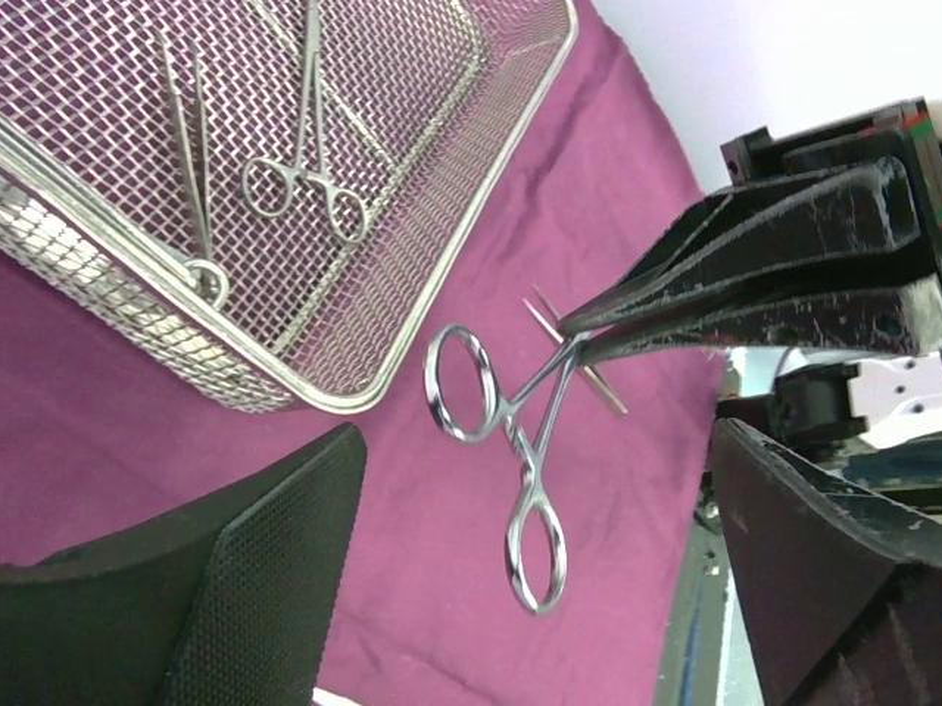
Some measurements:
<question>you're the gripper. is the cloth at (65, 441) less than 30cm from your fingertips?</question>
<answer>Yes.</answer>
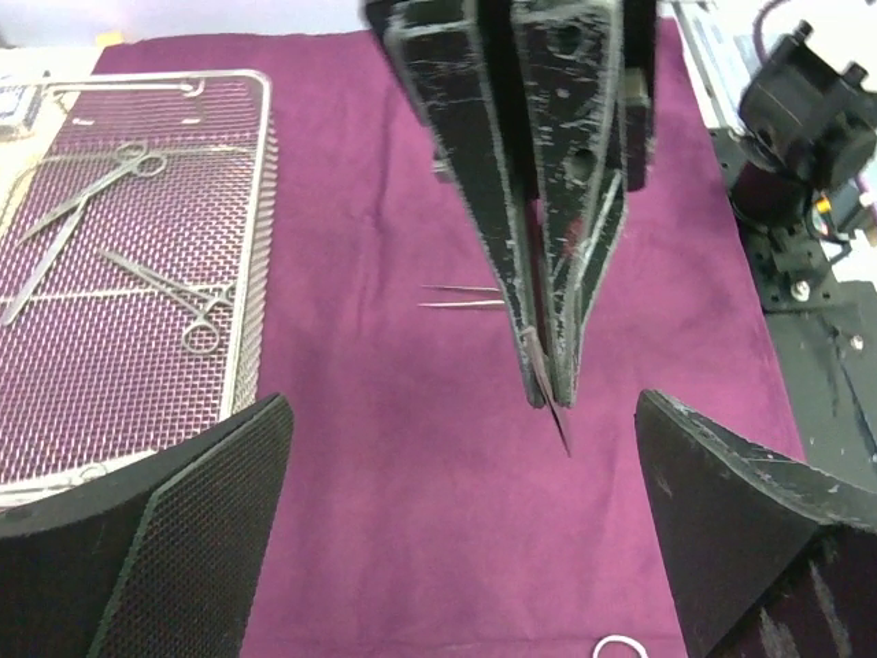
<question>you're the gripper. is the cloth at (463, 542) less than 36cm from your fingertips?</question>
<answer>Yes.</answer>
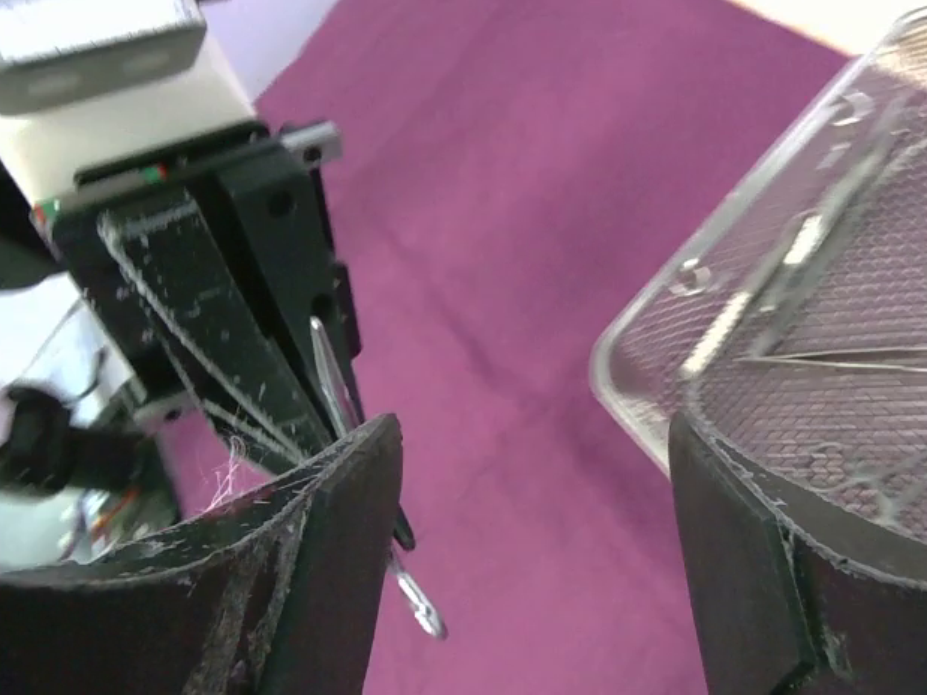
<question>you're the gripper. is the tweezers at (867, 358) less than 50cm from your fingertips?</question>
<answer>Yes.</answer>
